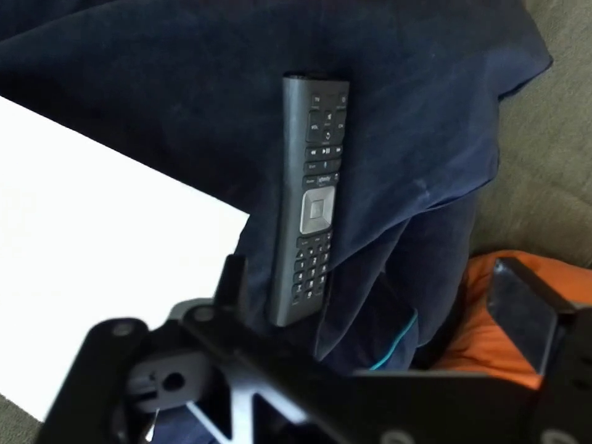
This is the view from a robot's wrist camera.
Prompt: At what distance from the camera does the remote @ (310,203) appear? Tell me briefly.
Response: I'd say 32.4 cm.

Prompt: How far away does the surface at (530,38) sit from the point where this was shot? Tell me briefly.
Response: 39.6 cm, roughly.

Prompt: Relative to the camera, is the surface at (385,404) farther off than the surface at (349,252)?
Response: No

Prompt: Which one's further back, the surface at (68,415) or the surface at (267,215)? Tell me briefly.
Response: the surface at (267,215)

